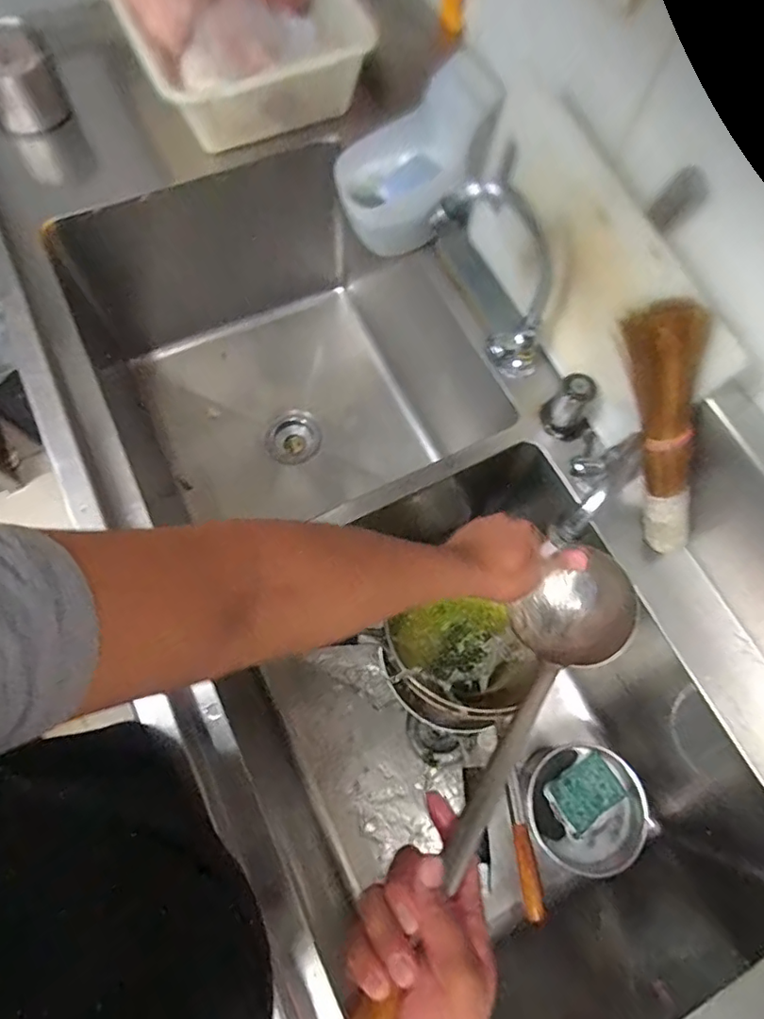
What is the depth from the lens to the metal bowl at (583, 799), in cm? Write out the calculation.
Edges: (591, 745), (591, 879)
Real size across the line of sight ≈ 20.7 cm
Size in pixels = 879 − 745 = 134 px
Focal length ≈ 550 px
Depth = focal length × real size ÷ size in pixels = 550 × 20.7 ÷ 134 = 85.0 cm
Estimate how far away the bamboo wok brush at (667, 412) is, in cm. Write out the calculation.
Edges: (665, 300), (665, 554)
Real size across the line of sight ≈ 27.3 cm
Size in pixels = 554 − 300 = 254 px
Depth = focal length × real size ÷ size in pixels = 550 × 27.3 ÷ 254 = 59.1 cm
